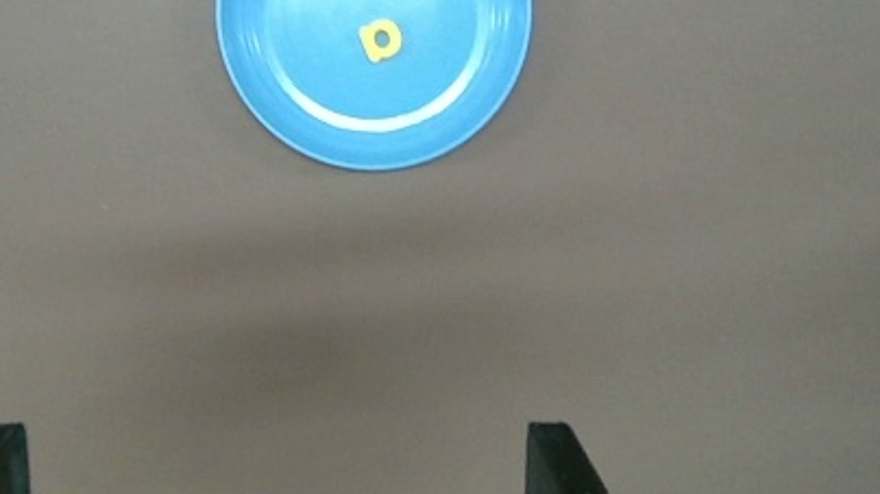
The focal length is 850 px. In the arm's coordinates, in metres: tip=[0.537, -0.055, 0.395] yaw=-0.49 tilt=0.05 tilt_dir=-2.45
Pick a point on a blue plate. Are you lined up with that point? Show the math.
Blue plate: pixel (373, 3)
Where the gripper would land: (328, 140)
Offset right in the image: about 0.030 m
Offset up in the image: about 0.088 m
Image right, in the arm's axes = (cos(yaw), sin(yaw)) = (cos(-0.49), sin(-0.49)) = (0.882, -0.471)
Image up, in the arm's axes = (-sin(yaw), cos(yaw)) = (0.471, 0.882)
Move = offset right * image right + offset up * image up = 0.030 * (0.882, -0.471) + 0.088 * (0.471, 0.882) = (0.068, 0.063) m
Target = tip + move = (0.537, -0.055) + (0.068, 0.063) = (0.605, 0.008) m
Length of the move = sqrt(0.068^2 + 0.063^2) = 0.093 m
Lined up (within 0.02 m)? 0.093 >= 0.02, so no
